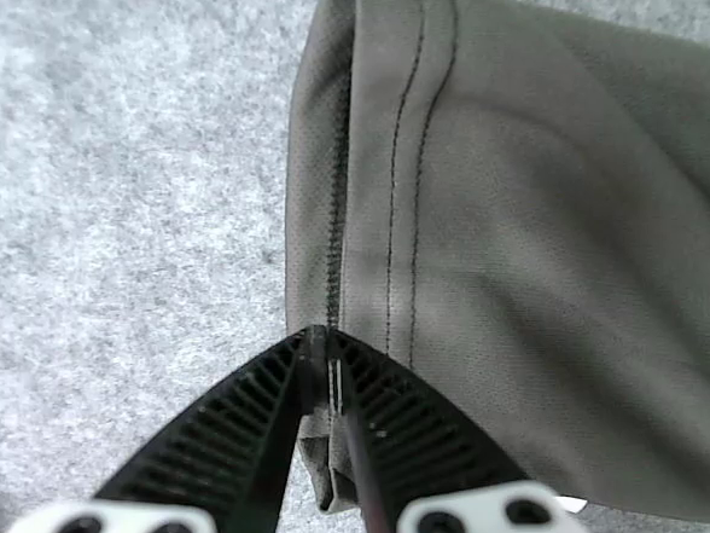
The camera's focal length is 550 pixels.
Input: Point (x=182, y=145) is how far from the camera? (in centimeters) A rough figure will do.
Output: approximately 13 cm
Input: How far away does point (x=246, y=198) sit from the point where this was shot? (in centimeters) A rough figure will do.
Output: approximately 14 cm
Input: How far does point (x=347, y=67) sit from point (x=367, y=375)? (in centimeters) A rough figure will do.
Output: approximately 7 cm
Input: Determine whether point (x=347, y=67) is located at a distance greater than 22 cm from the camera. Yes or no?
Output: no
